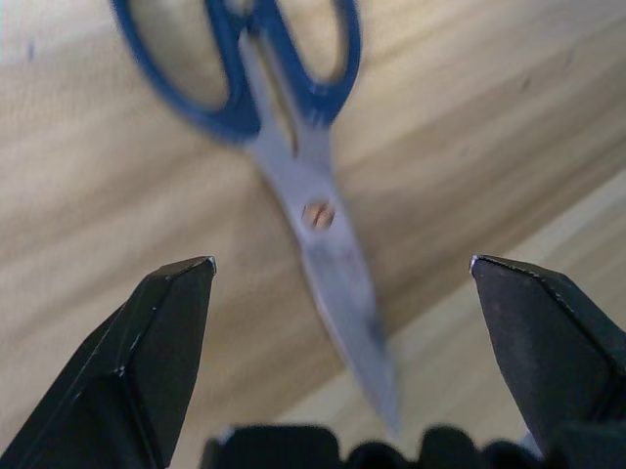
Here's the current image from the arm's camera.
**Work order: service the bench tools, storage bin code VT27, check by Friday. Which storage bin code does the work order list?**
Bin code VT27

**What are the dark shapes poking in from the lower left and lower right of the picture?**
They are the black fingers of a gripper.

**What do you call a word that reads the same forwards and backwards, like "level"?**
A word like that is called a palindrome.

**how far away is the surface at (309, 386) from the camera in this shot**
122 millimeters

**What distance is the scissors at (323, 235) from the camera at?**
128 millimeters

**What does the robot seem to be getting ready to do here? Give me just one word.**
Grasping

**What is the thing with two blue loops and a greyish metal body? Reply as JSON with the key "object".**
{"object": "scissors"}

